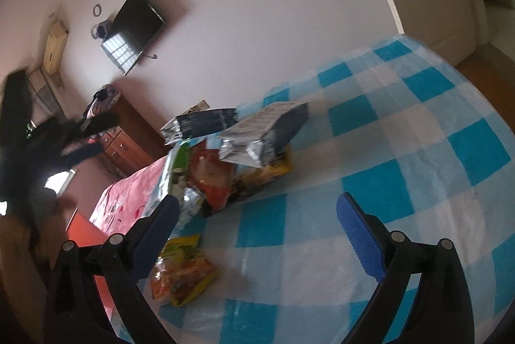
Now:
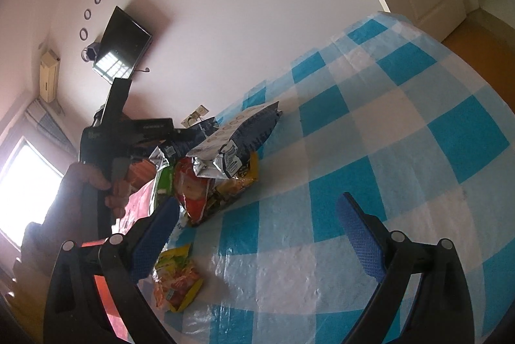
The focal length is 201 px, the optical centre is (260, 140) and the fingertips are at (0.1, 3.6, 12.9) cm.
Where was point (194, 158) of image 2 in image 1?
[224, 141]
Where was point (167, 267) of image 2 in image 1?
[174, 256]
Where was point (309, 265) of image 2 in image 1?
[343, 256]
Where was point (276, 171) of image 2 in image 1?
[304, 166]
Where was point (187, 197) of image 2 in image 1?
[207, 183]
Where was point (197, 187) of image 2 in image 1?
[220, 174]
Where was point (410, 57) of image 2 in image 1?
[432, 80]
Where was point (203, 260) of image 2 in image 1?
[216, 252]
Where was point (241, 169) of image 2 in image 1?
[275, 159]
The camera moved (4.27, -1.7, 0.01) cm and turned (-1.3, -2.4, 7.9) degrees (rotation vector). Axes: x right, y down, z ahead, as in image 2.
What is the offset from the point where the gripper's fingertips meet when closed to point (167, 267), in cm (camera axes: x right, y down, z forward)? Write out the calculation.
Same point in image 1: (174, 256)
Lens distortion: too large to triangulate
Depth by eye: about 18.8 cm
Right of the camera: about -11.3 cm
Down from the camera: about 15.4 cm
From the fingertips = (right, down, depth) - fingertips = (-11.3, 15.4, 18.8) - (0.1, 3.6, 12.9) = (-11.4, 11.8, 5.9) cm
Is that point where the fingertips would close? no
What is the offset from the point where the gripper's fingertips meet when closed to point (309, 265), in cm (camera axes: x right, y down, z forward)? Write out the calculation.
Same point in image 1: (343, 256)
Lens distortion: too large to triangulate
Depth by eye: about 12.3 cm
Right of the camera: about 3.6 cm
Down from the camera: about 9.1 cm
From the fingertips = (right, down, depth) - fingertips = (3.6, 9.1, 12.3) - (0.1, 3.6, 12.9) = (3.5, 5.5, -0.6) cm
Is that point where the fingertips would close? no
